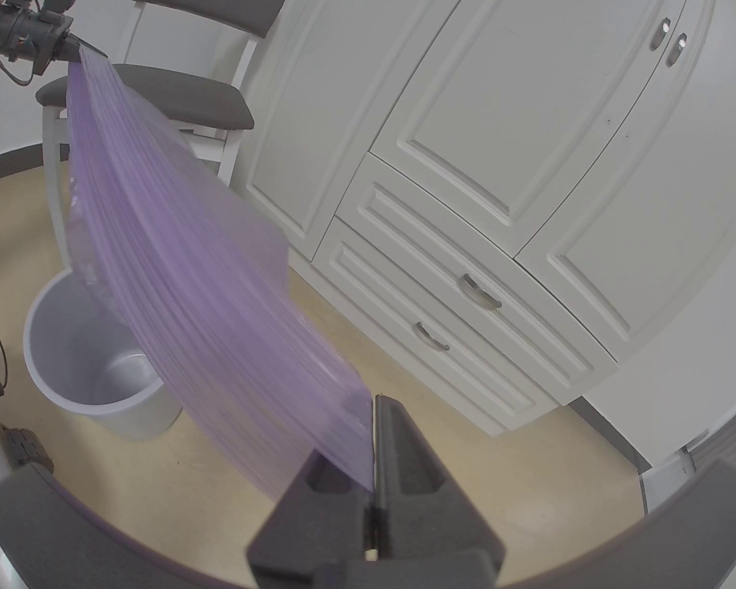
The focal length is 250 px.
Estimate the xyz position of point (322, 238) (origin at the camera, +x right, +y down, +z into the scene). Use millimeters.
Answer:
(-123, -151, 655)

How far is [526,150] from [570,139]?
0.091m

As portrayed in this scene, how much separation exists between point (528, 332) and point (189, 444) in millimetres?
731

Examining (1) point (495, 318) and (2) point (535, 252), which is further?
(1) point (495, 318)

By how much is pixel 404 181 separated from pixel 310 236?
1.001 ft

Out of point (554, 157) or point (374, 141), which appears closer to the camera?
point (554, 157)

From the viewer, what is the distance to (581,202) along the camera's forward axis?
1.207ft

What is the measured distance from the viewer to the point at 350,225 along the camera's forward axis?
1.954 feet

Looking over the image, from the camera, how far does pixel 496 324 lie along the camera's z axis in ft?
1.782

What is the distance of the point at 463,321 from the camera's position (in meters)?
0.580

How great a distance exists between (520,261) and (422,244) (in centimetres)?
21.5

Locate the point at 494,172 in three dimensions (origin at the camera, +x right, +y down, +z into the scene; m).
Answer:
(0.249, -0.234, 0.417)

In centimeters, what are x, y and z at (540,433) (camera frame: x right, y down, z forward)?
(72.6, 60.8, 86.3)

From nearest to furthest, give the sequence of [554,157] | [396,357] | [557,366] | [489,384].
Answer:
[554,157], [557,366], [489,384], [396,357]

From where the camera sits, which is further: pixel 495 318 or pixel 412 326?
pixel 412 326

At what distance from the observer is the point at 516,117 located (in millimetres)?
351

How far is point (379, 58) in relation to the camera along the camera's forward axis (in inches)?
15.32

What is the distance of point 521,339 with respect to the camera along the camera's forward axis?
1.751 ft

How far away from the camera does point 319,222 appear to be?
2.086 feet

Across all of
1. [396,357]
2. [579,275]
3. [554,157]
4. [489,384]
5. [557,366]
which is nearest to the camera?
[554,157]

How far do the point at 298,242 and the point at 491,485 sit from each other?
925 millimetres

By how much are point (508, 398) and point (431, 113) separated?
741mm

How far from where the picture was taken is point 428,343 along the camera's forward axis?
25.68 inches
